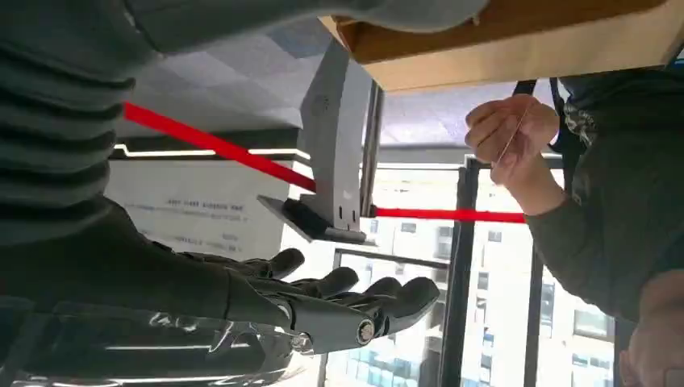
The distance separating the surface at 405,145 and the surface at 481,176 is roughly 79.5 centimeters.
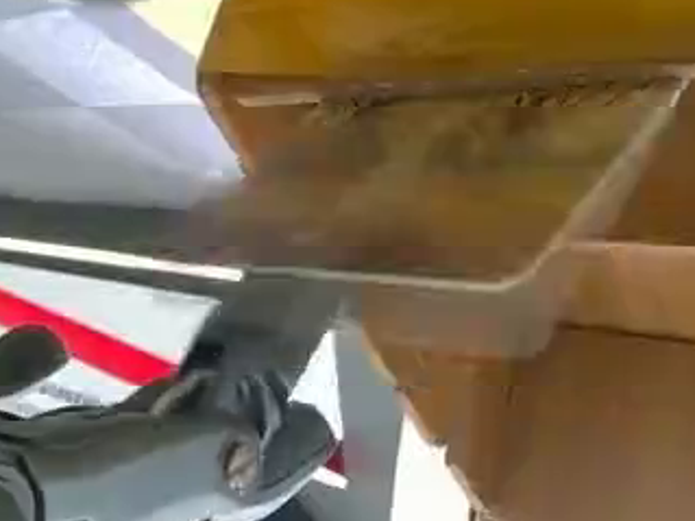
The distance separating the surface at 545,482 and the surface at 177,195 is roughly 345.8 centimeters.
